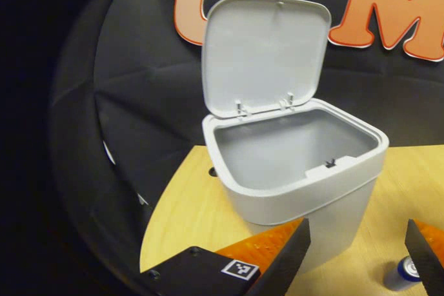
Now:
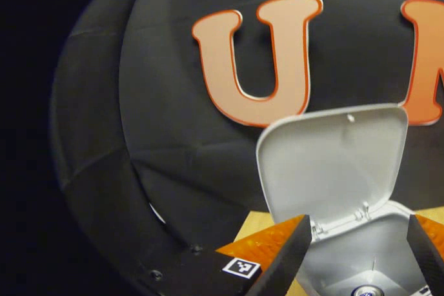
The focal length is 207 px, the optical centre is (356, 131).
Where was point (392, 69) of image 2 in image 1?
[330, 0]
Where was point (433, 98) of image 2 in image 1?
[366, 26]
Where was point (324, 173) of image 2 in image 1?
[254, 50]
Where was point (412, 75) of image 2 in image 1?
[347, 5]
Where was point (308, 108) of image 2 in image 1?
hidden
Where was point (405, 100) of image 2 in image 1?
[339, 25]
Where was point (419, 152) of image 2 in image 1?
[351, 74]
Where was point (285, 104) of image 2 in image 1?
hidden
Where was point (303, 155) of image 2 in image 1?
[241, 28]
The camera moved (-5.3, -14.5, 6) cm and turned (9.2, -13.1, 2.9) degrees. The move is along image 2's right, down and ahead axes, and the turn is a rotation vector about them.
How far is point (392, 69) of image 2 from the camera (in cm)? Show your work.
In image 1: (330, 0)
Lens distortion: too large to triangulate
Depth by eye ≈ 40.3 cm
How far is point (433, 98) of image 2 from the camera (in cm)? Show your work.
In image 1: (366, 26)
Lens distortion: too large to triangulate
Depth by eye ≈ 43.6 cm
